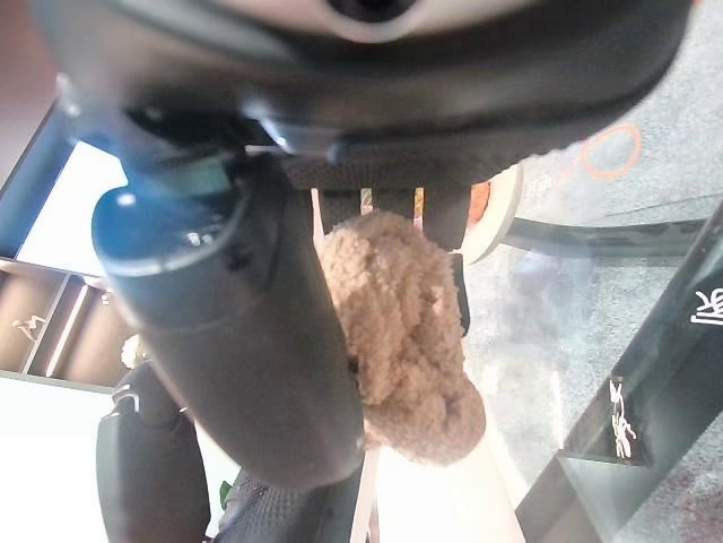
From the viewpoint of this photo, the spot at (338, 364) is 66 millimetres away.
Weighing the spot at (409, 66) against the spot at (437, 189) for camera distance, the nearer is the spot at (409, 66).
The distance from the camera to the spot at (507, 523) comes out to 329 millimetres.
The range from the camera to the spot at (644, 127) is 650 millimetres.
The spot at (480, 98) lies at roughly 47 millimetres from the camera.
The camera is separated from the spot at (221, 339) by 50 millimetres.
